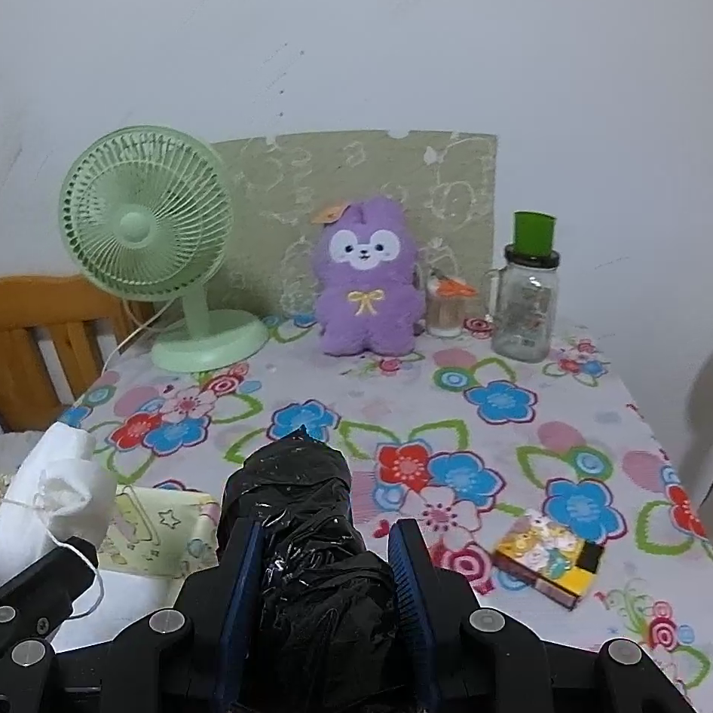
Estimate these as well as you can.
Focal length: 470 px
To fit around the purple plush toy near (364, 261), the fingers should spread 12.5 cm.
